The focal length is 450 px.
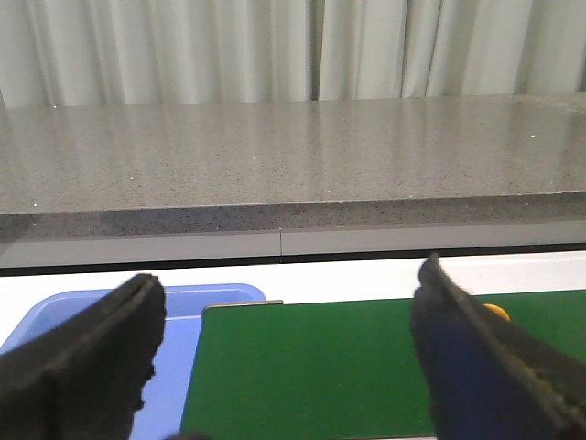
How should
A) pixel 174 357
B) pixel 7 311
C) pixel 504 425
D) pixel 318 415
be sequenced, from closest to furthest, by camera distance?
pixel 504 425 → pixel 318 415 → pixel 174 357 → pixel 7 311

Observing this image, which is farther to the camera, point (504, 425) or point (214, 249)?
point (214, 249)

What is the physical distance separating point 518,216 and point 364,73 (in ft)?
2.076

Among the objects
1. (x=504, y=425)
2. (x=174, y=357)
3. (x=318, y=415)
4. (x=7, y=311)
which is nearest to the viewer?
(x=504, y=425)

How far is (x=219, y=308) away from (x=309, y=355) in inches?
4.22

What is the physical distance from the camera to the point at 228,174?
0.703 metres

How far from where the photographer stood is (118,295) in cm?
9.7

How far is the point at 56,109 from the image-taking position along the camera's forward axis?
1178 millimetres

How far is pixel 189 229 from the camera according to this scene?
0.608 m

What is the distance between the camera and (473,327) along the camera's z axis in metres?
0.085

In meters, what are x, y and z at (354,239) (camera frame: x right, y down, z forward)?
(0.085, 0.056, 0.628)

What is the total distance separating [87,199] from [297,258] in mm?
303

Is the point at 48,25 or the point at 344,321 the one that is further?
the point at 48,25

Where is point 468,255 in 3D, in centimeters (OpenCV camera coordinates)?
(25.1, 8.0, 64.9)

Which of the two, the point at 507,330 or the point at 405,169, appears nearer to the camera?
the point at 507,330

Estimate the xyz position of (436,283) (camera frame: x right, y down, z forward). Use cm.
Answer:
(3.2, 1.9, 10.2)

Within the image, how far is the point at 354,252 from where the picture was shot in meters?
0.639

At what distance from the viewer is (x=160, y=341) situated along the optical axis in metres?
0.111

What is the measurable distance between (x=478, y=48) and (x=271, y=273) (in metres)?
0.878

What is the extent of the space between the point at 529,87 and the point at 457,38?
257 millimetres

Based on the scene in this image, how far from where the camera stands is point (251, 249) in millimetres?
630

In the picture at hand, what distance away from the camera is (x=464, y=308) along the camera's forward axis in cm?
9.0

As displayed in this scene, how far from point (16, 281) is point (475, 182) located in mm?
650
